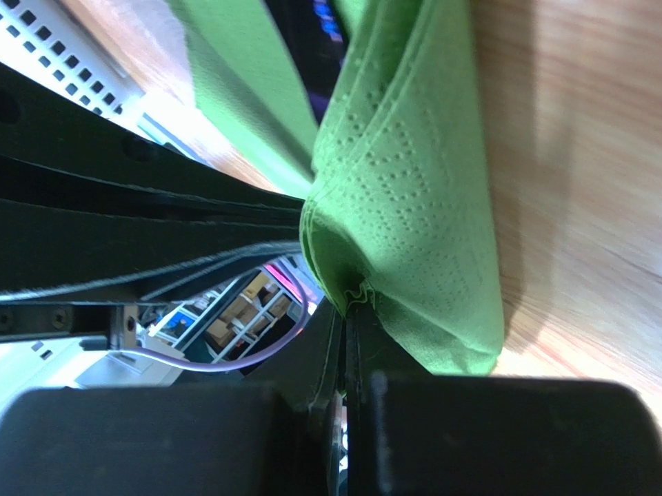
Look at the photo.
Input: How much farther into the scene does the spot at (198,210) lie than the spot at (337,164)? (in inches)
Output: ~2.0 inches.
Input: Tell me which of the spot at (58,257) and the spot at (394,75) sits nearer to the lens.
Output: The spot at (394,75).
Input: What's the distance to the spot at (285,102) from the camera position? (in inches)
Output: ~5.0 inches.
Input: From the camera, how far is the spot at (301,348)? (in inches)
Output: ~3.7 inches.
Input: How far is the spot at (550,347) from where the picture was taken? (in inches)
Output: ~5.1 inches.
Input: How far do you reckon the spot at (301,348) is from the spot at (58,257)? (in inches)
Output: ~2.4 inches.
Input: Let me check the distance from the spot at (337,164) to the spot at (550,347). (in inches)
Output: ~3.5 inches.
